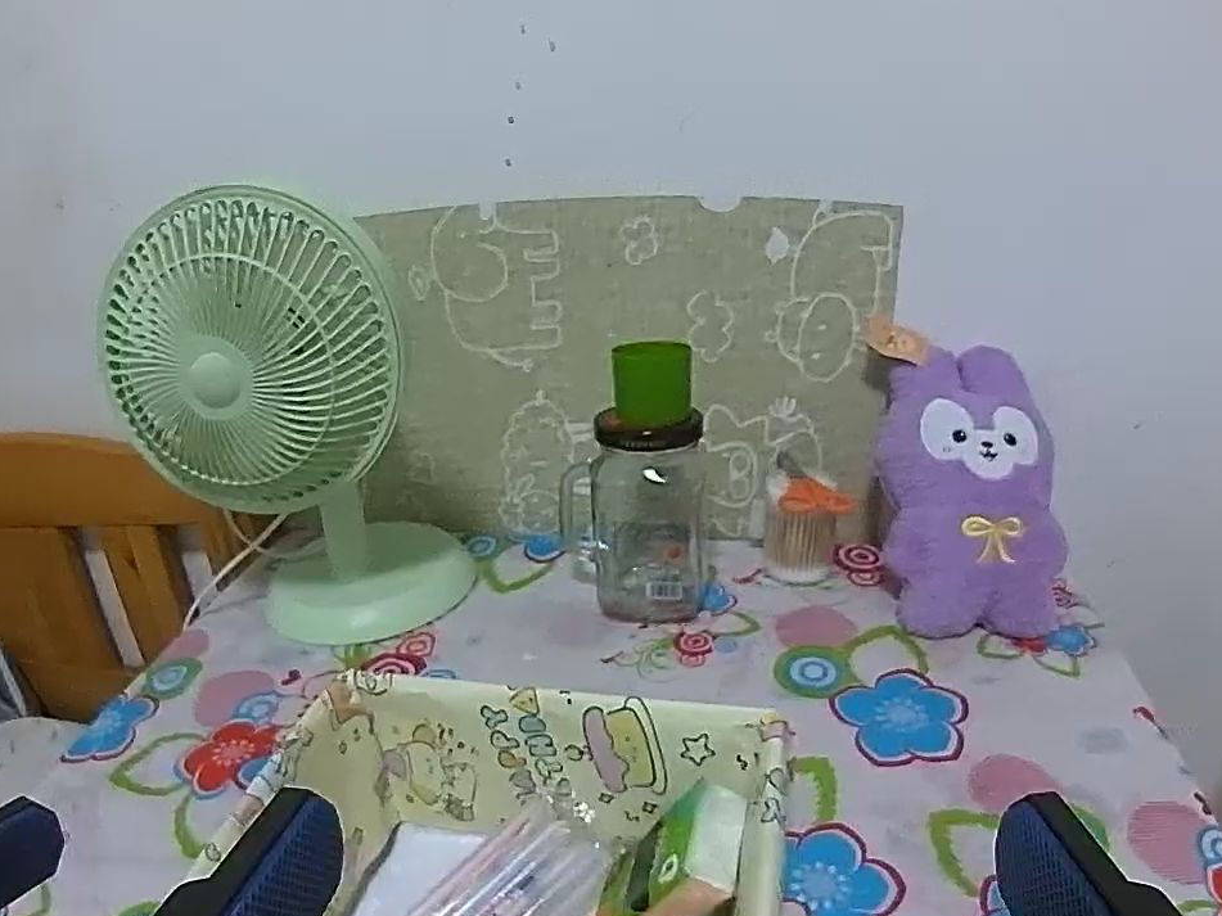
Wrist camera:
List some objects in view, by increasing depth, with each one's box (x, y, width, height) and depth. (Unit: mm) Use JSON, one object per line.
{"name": "green desk fan", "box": [99, 186, 375, 459], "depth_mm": 387}
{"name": "green plastic cup", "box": [612, 340, 81, 87], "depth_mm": 484}
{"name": "glass mason jar", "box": [562, 411, 146, 212], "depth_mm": 511}
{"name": "purple plush toy", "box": [875, 347, 193, 290], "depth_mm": 517}
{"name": "toothpick container", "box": [762, 471, 76, 114], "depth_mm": 586}

